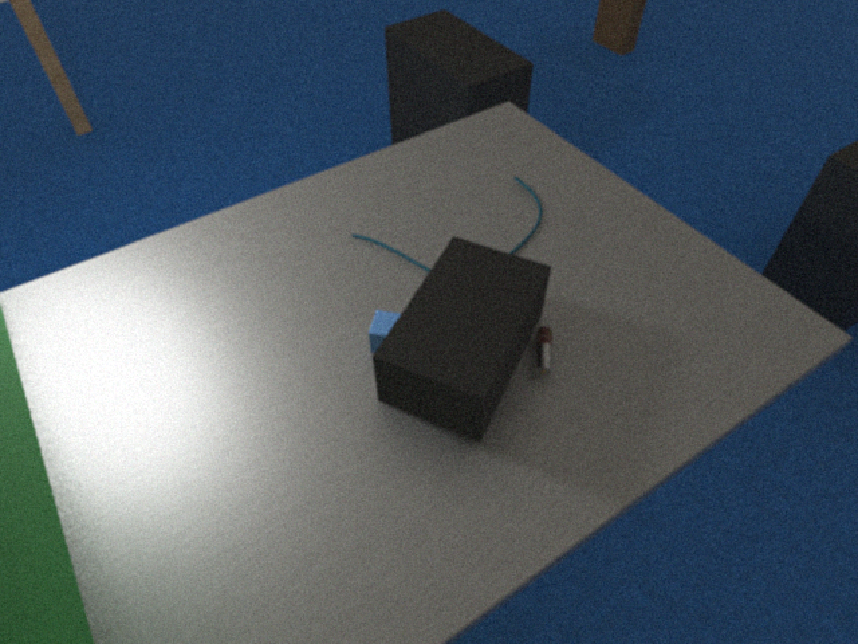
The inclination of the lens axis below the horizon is 49°.
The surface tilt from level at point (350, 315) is 0°.
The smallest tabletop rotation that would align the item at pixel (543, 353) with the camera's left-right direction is 82°.
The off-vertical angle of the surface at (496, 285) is 90°.
